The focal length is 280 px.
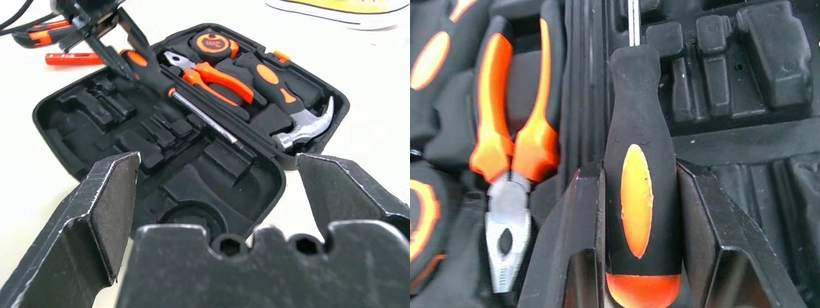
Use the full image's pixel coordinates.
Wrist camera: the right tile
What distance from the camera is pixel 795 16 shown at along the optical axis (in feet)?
0.445

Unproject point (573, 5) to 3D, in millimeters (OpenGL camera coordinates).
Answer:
(-22, 80, -151)

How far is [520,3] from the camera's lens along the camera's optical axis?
168 mm

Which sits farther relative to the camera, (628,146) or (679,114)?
(679,114)

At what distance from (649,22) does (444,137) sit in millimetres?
126

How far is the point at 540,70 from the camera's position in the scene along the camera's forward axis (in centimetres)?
15.1

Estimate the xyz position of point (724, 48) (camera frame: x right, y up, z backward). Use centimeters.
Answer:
(4.8, 4.6, -12.3)

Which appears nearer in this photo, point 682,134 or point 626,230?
point 626,230

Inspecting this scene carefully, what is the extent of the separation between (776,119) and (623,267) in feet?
0.299

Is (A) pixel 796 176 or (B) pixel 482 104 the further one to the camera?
(B) pixel 482 104

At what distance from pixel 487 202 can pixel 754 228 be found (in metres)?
0.114

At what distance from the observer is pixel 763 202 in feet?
0.358

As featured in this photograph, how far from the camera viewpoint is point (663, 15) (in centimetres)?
15.1

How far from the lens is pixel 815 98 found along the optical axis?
12.1cm

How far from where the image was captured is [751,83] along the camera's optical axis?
0.122 meters

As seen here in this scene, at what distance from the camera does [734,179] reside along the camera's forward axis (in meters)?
0.110
